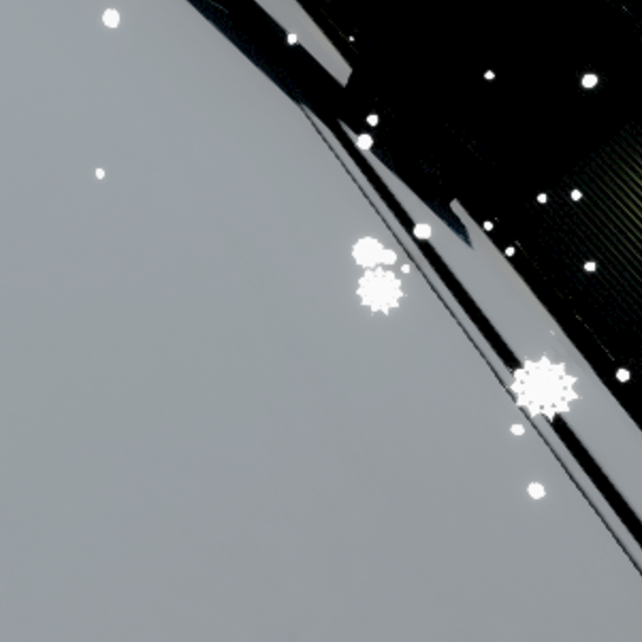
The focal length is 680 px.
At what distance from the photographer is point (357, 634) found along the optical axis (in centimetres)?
414

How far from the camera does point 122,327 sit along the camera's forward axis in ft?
13.7

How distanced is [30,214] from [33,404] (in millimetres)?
1482

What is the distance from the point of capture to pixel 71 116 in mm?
5318

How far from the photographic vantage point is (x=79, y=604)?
2.86m

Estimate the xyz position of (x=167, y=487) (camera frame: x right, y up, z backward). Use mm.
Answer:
(-846, -886, -3666)

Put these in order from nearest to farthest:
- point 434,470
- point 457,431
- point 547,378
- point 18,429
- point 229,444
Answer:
1. point 547,378
2. point 18,429
3. point 229,444
4. point 434,470
5. point 457,431

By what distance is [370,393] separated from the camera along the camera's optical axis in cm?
624

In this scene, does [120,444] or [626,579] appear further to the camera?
[626,579]

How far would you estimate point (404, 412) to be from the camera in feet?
21.4

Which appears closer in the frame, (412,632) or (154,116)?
(412,632)

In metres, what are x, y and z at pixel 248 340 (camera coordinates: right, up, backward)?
(-0.58, -0.13, -5.22)

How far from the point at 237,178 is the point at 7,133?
297 cm

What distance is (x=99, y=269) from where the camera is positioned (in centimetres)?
433

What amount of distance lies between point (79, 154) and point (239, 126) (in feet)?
11.5

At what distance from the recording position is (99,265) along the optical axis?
436 centimetres

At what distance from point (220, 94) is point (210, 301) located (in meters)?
4.37

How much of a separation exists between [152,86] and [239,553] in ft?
16.9

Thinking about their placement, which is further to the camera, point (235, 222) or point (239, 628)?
point (235, 222)

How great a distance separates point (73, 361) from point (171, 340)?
3.01 ft

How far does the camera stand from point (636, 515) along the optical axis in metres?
8.89

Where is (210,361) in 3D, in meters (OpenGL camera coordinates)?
(-0.79, -0.27, -4.66)

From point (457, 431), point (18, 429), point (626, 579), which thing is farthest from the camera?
point (626, 579)
